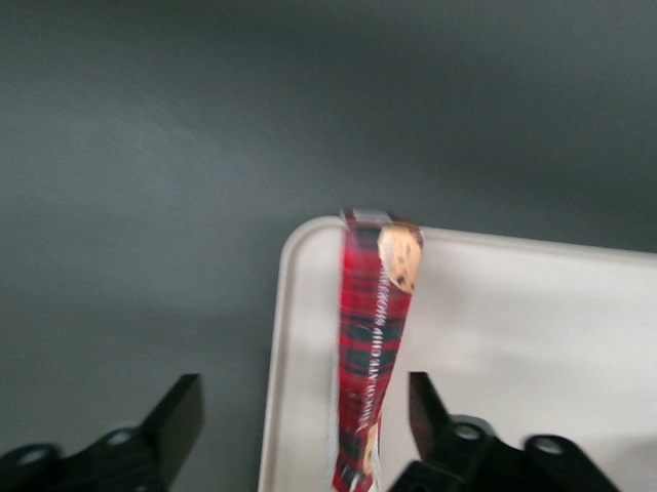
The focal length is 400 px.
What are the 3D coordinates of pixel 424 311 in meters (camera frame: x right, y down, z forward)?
(0.068, 0.044, 0.291)

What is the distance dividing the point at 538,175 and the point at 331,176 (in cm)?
14.9

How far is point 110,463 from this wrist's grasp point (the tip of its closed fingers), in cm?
8.0

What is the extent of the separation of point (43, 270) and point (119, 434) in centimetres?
23.7

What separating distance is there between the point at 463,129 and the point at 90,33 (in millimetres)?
265

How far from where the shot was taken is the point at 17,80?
27.2 cm

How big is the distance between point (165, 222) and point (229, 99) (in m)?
0.10

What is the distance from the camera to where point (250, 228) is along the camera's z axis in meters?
0.28

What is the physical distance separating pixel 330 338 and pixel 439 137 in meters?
0.16

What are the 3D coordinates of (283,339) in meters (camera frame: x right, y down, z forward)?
(-0.035, 0.065, 0.291)

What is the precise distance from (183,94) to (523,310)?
11.32 inches

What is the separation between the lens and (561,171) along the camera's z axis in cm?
28.4

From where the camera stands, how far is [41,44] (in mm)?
270

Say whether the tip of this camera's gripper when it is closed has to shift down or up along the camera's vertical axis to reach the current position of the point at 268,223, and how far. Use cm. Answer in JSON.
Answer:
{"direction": "up", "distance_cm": 7.2}

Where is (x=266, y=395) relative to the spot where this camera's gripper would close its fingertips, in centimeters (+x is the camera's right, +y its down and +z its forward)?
(-3.7, 5.6, 13.5)

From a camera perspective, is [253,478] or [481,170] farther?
[253,478]

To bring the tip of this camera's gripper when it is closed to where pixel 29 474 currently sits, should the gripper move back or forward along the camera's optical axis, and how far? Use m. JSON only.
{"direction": "back", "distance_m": 0.071}

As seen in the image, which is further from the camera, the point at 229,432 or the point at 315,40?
the point at 229,432

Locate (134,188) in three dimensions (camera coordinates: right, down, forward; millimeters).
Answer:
(-139, -45, 281)

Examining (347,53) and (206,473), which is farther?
(206,473)

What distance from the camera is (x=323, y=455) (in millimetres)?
302

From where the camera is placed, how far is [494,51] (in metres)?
0.28

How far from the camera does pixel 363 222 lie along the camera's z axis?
18.0 centimetres

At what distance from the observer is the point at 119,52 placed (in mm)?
271

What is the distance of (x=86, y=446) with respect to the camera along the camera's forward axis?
0.30 metres
